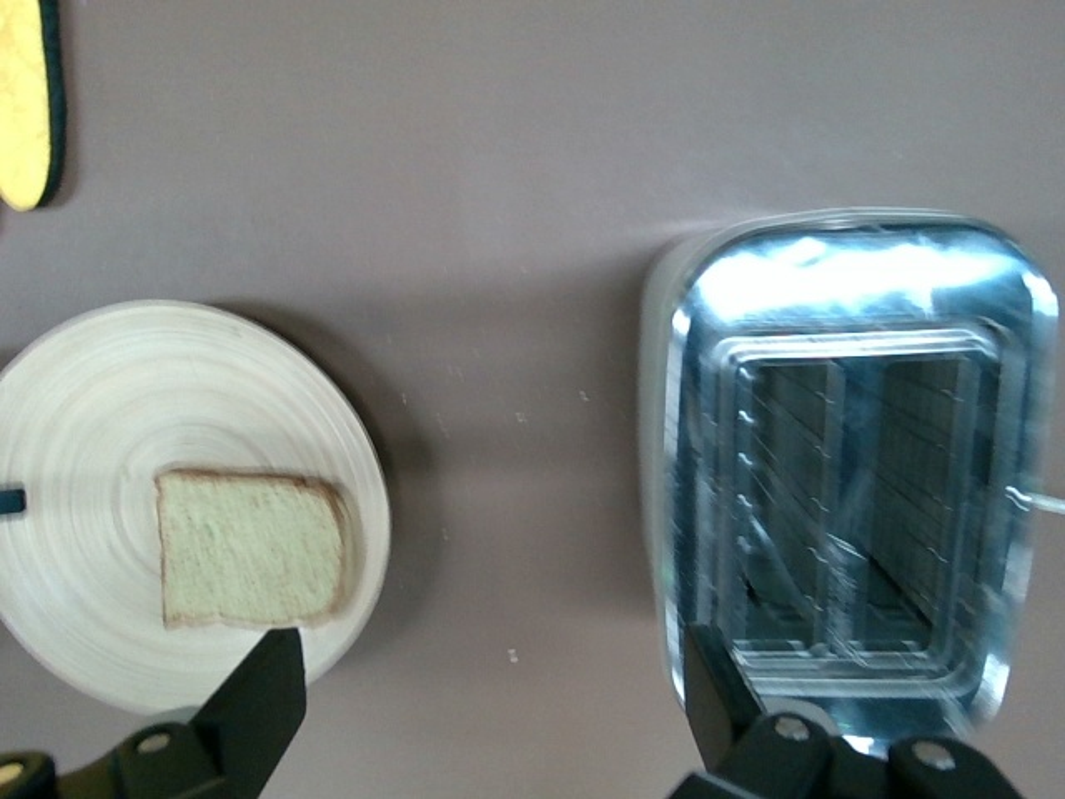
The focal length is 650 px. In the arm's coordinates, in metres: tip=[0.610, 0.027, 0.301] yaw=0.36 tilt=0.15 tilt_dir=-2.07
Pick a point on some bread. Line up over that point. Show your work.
Bread: at (253, 541)
Where the gripper would land: (565, 395)
Gap right in the picture ≈ -0.236 m
Gap up in the picture ≈ -0.111 m
Picture right, in the arm's axes = (cos(yaw), sin(yaw)) = (cos(0.36), sin(0.36)) = (0.936, 0.352)
Picture up, in the arm's axes = (-sin(yaw), cos(yaw)) = (-0.352, 0.936)
Move = gap right × picture right + gap up × picture up = -0.236 × (0.936, 0.352) + (-0.111) × (-0.352, 0.936) = (-0.182, -0.187) m
New position = tip + move = (0.610, 0.027) + (-0.182, -0.187) = (0.428, -0.160) m
Length of the move = √((-0.182)² + (-0.187)²) = 0.261 m
Lined up before the move (within 0.02 m)? 0.261 ≥ 0.02, so no
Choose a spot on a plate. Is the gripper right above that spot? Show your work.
Plate: at (138, 390)
Where the gripper would land: (565, 395)
Gap right in the picture ≈ -0.313 m
Gap up in the picture ≈ 0.007 m
Picture right, in the arm's axes = (cos(yaw), sin(yaw)) = (cos(0.36), sin(0.36)) = (0.936, 0.352)
Picture up, in the arm's axes = (-sin(yaw), cos(yaw)) = (-0.352, 0.936)
Move = gap right × picture right + gap up × picture up = -0.313 × (0.936, 0.352) + 0.007 × (-0.352, 0.936) = (-0.295, -0.104) m
New position = tip + move = (0.610, 0.027) + (-0.295, -0.104) = (0.315, -0.077) m
Length of the move = √((-0.295)² + (-0.104)²) = 0.313 m
Lined up (within 0.02 m)? 0.313 ≥ 0.02, so no
